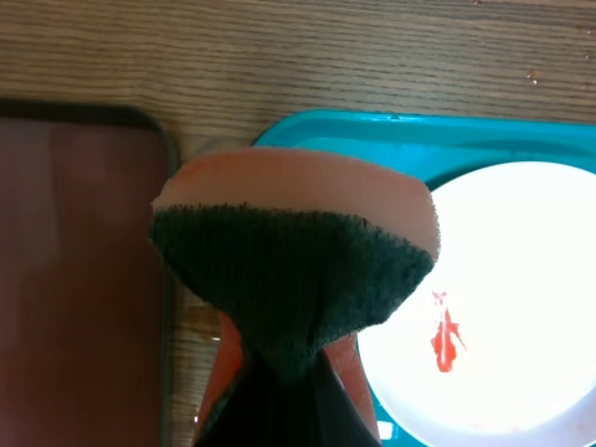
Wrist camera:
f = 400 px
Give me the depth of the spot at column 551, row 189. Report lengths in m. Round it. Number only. 0.25
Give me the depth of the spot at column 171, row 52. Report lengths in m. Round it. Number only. 0.24
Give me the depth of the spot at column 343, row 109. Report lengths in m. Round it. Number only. 0.23
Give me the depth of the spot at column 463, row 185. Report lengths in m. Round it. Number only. 0.24
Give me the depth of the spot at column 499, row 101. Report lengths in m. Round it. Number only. 0.24
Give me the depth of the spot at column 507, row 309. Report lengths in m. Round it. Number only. 0.26
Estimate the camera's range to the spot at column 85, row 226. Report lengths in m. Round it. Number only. 0.25
